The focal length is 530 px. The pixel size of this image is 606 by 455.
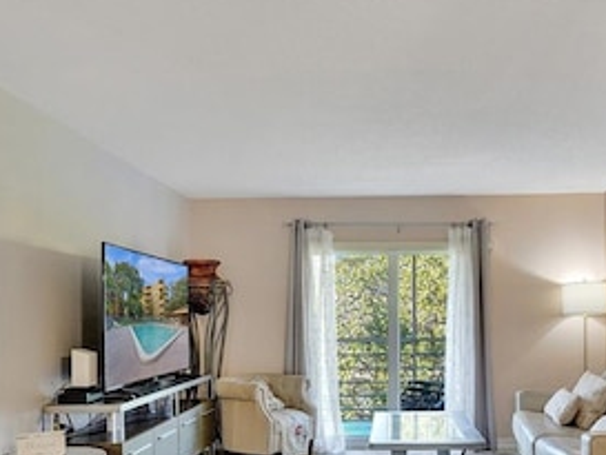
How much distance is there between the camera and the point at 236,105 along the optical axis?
3033 mm

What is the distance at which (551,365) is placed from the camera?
14.9 ft

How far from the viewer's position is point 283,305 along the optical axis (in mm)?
5133

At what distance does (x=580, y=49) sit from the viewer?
2209 millimetres

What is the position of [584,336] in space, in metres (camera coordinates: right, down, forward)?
(2.67, 1.02, 4.54)

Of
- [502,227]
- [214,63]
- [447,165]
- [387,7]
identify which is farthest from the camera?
[502,227]

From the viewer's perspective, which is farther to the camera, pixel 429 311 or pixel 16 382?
pixel 429 311

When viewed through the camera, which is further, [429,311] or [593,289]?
[429,311]

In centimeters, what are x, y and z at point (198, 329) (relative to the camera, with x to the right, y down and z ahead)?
(-93, 101, 516)

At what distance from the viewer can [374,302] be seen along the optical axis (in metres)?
5.12

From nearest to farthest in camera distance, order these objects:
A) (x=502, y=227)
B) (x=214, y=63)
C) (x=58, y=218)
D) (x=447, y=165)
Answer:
(x=214, y=63) < (x=58, y=218) < (x=447, y=165) < (x=502, y=227)

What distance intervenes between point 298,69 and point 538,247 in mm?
3227

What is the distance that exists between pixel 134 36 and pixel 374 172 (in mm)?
2230

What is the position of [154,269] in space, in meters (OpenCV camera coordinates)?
(-1.00, 0.34, 3.96)

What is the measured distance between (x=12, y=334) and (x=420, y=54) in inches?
94.3

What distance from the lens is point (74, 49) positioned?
8.34 ft

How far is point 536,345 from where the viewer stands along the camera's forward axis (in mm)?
4598

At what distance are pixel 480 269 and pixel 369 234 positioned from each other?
111 centimetres

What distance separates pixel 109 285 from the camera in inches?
131

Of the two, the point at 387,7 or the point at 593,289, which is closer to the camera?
the point at 387,7

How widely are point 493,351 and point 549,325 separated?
23.1 inches

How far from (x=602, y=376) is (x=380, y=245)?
2.31 m

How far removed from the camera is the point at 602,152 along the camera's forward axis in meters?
3.53
